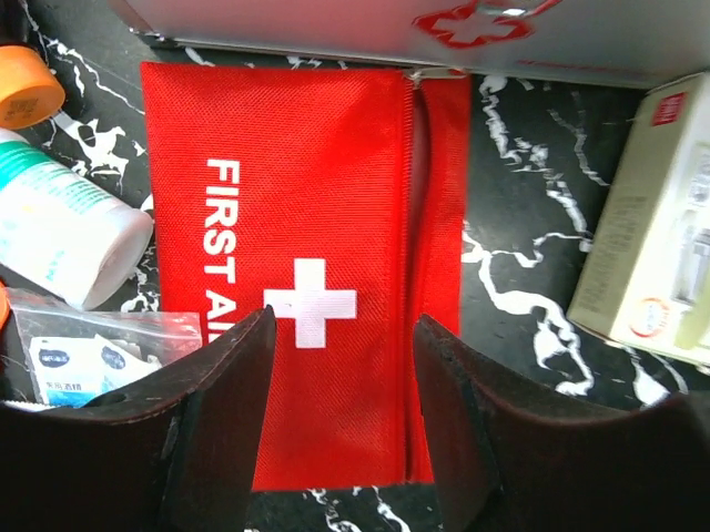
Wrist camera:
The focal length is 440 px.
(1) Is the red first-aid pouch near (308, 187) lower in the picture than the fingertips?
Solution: no
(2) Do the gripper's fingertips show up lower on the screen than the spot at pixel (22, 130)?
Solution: yes
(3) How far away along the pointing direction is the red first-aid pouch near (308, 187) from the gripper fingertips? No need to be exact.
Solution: 5 cm
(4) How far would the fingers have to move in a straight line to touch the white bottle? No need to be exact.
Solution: 10 cm
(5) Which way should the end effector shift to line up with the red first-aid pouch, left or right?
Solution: left
